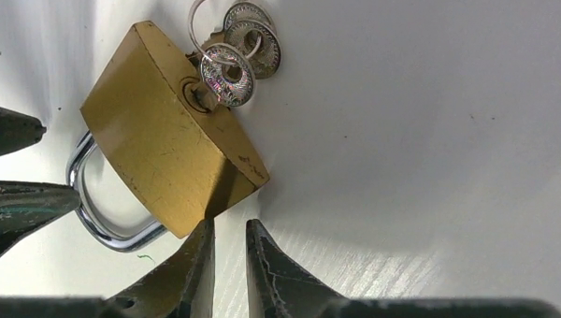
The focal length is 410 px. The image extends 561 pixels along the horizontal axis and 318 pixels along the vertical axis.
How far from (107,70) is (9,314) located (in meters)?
0.12

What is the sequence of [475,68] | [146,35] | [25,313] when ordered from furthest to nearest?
[146,35]
[475,68]
[25,313]

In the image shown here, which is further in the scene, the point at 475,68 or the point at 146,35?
the point at 146,35

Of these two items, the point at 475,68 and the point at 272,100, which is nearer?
the point at 475,68

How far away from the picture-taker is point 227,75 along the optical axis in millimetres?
127

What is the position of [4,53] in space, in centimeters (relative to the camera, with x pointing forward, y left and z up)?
(18.0, 13.1, 5.0)

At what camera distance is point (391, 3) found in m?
0.11

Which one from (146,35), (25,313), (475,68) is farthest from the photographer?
(146,35)

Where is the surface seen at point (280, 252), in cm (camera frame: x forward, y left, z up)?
(10.7, 0.0, -2.5)

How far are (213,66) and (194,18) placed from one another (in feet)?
0.07

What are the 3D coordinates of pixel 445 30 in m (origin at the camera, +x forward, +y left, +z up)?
(0.109, -0.041, 0.032)

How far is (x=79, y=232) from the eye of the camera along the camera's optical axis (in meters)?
0.21

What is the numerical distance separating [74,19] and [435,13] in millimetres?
131

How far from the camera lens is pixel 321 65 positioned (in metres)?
0.12

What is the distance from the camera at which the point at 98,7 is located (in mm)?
149

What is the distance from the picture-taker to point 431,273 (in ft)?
0.44

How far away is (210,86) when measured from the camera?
129mm

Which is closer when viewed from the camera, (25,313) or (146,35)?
(25,313)

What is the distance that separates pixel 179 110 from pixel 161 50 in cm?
2.2

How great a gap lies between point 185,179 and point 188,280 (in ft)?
0.19

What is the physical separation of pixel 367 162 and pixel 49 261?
0.21 m

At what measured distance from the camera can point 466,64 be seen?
11.0cm

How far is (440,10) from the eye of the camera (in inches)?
4.25
